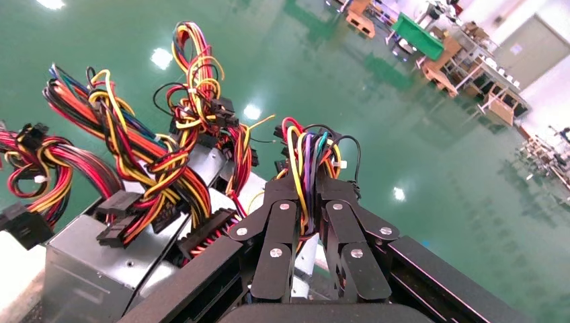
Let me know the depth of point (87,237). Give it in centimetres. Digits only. 21.2
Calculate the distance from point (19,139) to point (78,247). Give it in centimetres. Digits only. 8.9
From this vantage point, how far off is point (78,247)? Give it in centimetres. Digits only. 20.6
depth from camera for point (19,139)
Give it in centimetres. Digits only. 21.0
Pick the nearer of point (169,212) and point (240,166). point (169,212)
